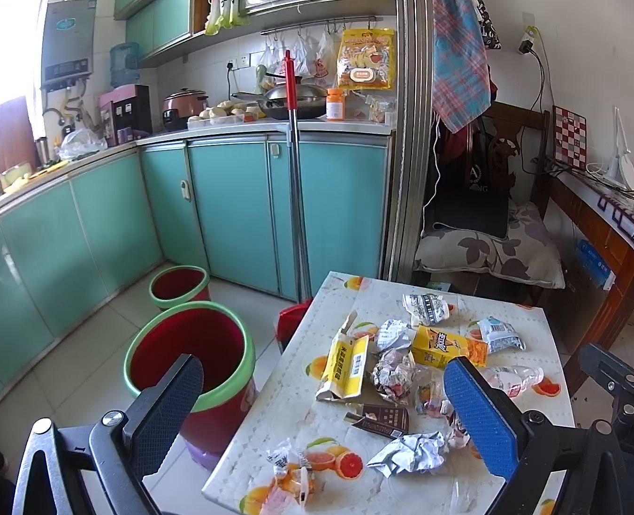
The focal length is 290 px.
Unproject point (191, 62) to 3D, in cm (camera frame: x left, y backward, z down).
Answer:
(82.0, -144.3, -128.6)

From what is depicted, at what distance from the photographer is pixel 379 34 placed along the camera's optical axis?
0.962 meters

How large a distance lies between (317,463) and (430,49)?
723mm

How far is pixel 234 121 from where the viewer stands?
1.065m

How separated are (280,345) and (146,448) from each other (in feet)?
3.157

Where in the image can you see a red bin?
(216, 345)

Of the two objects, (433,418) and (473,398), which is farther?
(433,418)

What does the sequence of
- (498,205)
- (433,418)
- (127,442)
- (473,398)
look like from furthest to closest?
1. (498,205)
2. (433,418)
3. (473,398)
4. (127,442)

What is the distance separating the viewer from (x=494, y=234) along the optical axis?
776mm

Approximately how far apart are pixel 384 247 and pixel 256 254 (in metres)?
0.546

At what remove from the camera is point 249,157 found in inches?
39.00

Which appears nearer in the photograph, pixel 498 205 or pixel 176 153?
pixel 498 205

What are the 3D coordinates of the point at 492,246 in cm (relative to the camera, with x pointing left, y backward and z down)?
(-52.0, -74.6, -3.8)

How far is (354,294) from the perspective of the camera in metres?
0.617

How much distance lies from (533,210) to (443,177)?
417 millimetres

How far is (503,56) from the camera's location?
80.6 centimetres

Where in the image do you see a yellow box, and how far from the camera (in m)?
(346,366), 0.423 m

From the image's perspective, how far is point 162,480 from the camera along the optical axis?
0.561 m

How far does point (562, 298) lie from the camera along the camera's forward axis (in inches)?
39.59

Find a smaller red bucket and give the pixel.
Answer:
(179,284)
